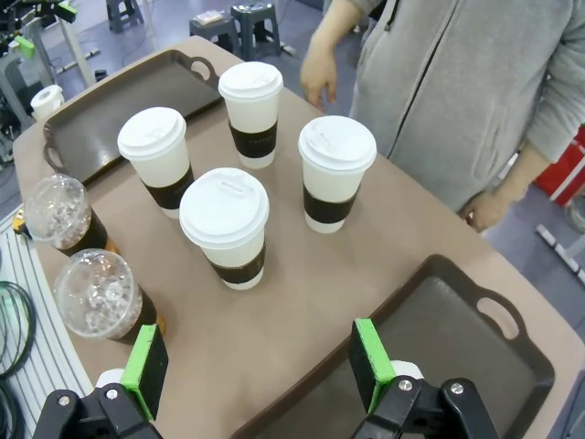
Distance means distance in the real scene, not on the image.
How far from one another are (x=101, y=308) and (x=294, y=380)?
24.4 centimetres

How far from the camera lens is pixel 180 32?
8.564 feet

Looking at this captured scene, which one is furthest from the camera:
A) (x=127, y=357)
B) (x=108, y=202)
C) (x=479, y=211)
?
(x=479, y=211)

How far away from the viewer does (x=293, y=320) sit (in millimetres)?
423

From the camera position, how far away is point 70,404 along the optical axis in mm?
76

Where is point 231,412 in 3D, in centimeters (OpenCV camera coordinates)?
(-7.5, 22.7, 35.9)

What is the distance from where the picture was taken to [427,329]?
415 mm

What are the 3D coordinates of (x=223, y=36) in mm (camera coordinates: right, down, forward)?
(-501, -1382, 2074)

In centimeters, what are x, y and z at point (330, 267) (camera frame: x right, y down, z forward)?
(5.3, 5.6, 46.3)

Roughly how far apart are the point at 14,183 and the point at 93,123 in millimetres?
1696

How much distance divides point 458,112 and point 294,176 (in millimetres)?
303

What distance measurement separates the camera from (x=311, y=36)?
2543 mm

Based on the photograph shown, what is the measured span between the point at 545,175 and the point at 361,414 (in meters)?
2.34

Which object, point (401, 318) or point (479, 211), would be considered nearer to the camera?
point (401, 318)

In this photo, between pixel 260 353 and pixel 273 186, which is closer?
pixel 260 353

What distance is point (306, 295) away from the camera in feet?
1.45

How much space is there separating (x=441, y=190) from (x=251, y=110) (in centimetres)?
42.7

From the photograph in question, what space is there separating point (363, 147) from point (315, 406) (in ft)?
1.02

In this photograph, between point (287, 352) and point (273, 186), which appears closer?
point (287, 352)

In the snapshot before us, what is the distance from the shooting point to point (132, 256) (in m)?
0.46

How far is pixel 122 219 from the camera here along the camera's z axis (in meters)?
0.50

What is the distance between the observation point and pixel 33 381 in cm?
46.1

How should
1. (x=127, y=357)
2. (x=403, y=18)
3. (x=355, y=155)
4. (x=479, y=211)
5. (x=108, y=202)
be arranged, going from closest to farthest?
(x=355, y=155) < (x=127, y=357) < (x=403, y=18) < (x=108, y=202) < (x=479, y=211)
